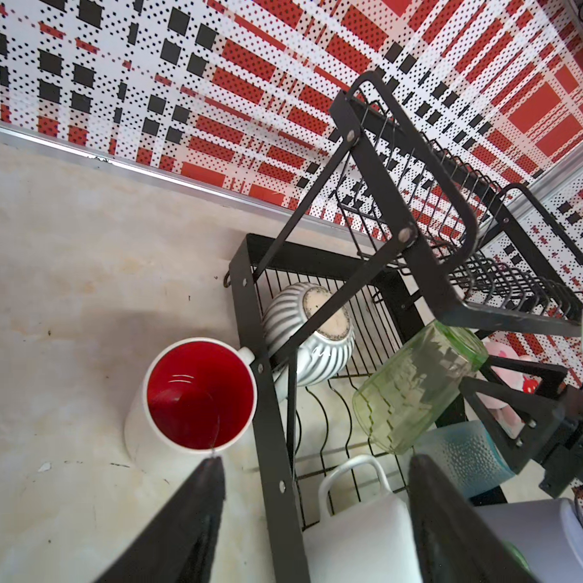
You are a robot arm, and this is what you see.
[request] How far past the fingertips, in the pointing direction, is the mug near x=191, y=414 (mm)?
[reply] 157 mm.
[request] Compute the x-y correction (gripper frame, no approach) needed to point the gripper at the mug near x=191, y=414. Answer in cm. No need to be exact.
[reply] Left: 11 cm and down: 14 cm.
